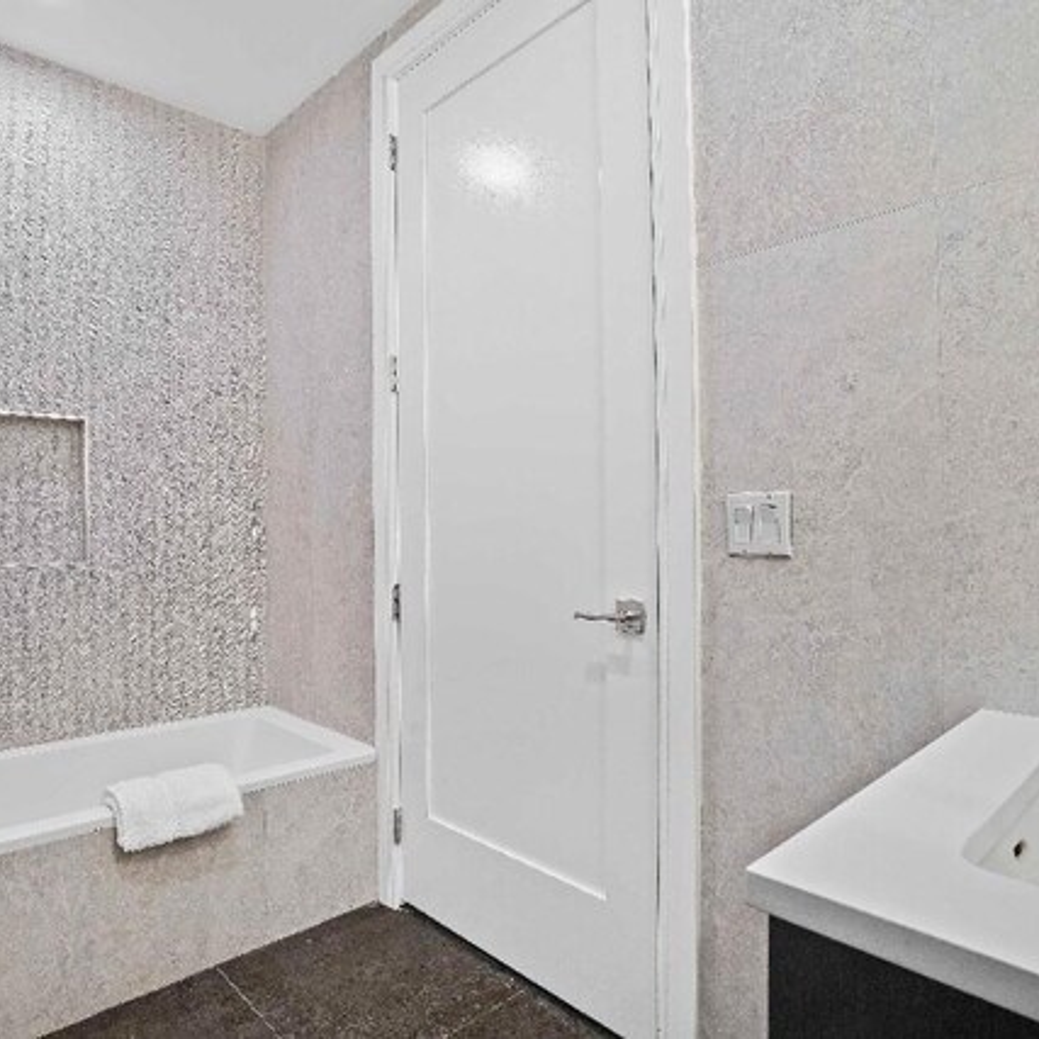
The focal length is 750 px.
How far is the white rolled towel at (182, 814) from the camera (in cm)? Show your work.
Endpoints: (112, 823), (242, 790)
Real size ≈ 32.6 cm
Apparent size = √((242 − 112)² + (823 − 790)²) = 134 px
Distance from the camera = focal length × real size ÷ apparent size = 750 × 32.6 ÷ 134 = 182.5 cm
